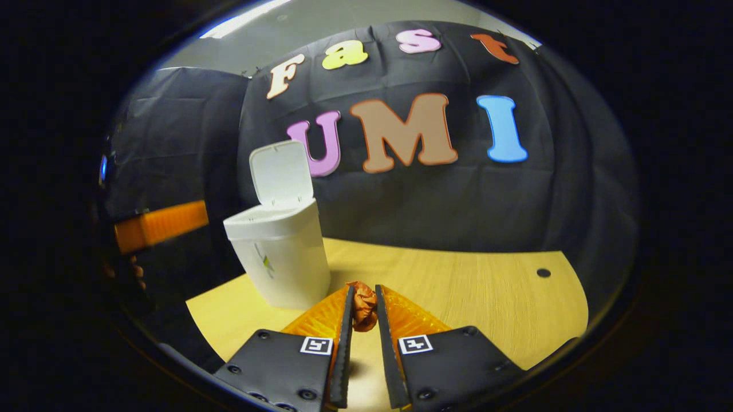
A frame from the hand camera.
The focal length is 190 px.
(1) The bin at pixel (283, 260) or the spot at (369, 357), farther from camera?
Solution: bin at pixel (283, 260)
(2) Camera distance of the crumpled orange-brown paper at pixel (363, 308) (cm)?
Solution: 12
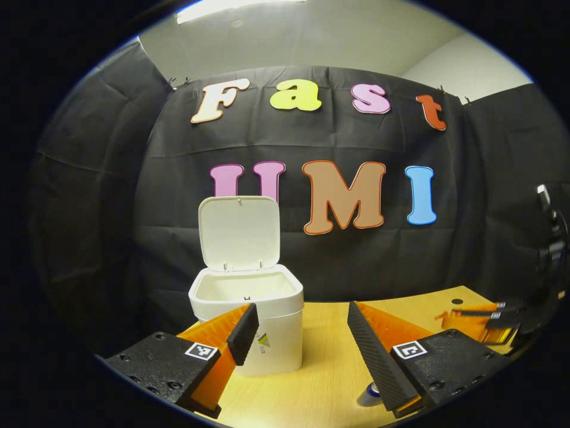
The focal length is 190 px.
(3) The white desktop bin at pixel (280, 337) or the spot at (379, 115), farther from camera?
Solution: spot at (379, 115)
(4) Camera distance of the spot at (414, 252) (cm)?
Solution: 62
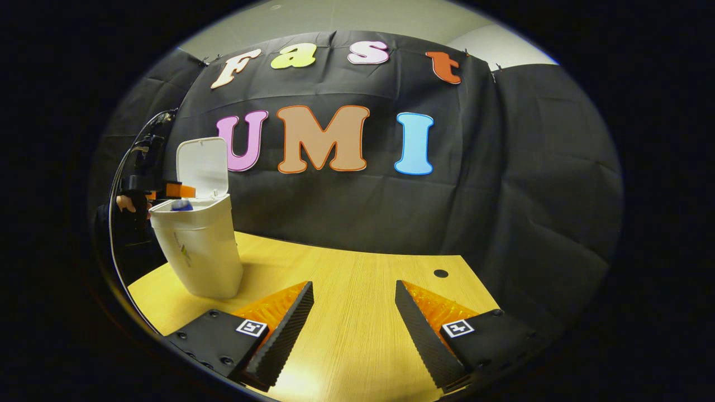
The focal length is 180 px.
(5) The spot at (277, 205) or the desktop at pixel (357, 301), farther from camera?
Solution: spot at (277, 205)
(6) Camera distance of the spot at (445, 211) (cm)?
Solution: 70
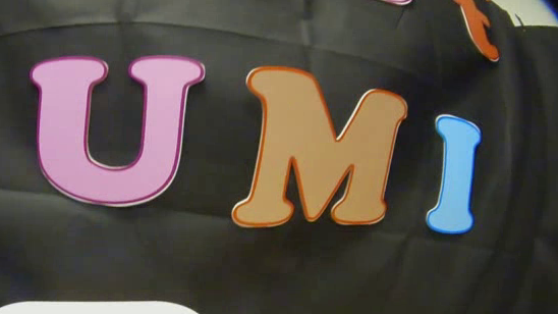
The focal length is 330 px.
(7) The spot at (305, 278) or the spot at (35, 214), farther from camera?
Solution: spot at (305, 278)
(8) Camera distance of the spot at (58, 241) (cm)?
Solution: 45
